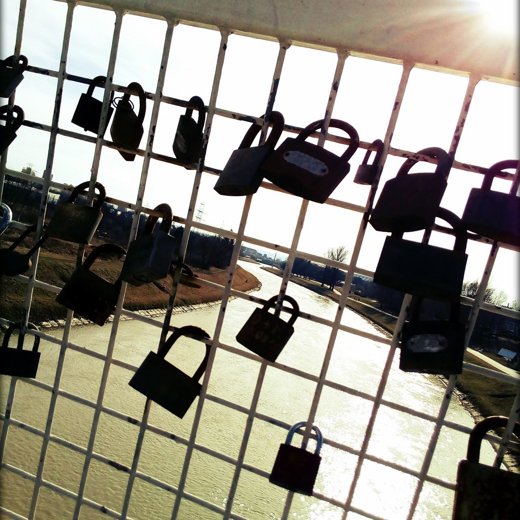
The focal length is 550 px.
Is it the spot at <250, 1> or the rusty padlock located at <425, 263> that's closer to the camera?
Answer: the rusty padlock located at <425, 263>
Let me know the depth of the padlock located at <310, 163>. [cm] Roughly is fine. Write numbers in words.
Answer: thirty-eight centimetres
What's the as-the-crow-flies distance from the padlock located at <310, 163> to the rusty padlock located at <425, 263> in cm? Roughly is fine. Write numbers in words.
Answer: ten centimetres
